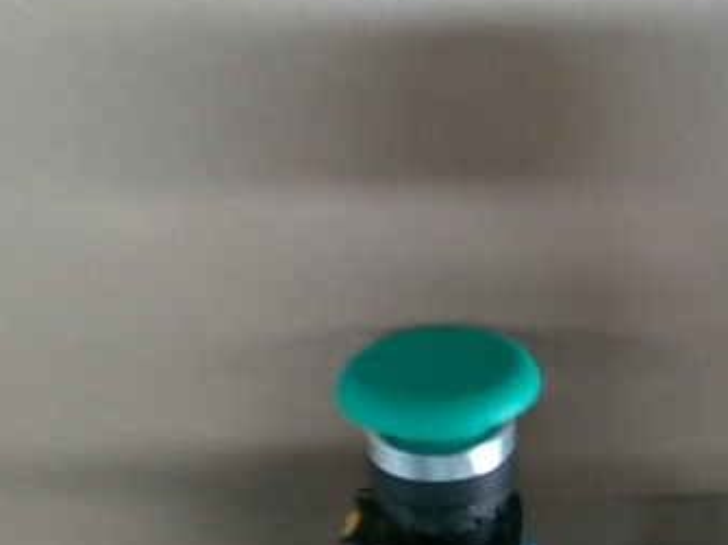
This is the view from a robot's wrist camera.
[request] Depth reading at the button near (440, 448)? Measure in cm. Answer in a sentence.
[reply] Seen from the camera, the button near (440, 448) lies at a depth of 15.5 cm.
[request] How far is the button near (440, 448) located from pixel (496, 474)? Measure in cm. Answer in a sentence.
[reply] From the button near (440, 448) to pixel (496, 474) it is 1.4 cm.
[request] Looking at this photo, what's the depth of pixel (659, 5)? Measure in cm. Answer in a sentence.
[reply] The distance from the camera to pixel (659, 5) is 15.4 cm.
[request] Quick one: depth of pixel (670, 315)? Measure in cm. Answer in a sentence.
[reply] Pixel (670, 315) is at a depth of 16.9 cm.
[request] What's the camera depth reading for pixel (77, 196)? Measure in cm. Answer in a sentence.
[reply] Relative to the camera, pixel (77, 196) sits at a depth of 18.5 cm.
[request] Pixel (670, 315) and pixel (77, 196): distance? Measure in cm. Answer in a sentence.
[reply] Going straight from pixel (670, 315) to pixel (77, 196) covers 12.6 cm.
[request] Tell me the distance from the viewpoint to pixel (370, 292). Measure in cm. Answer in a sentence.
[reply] Along the camera's viewing axis, pixel (370, 292) is 18.0 cm out.
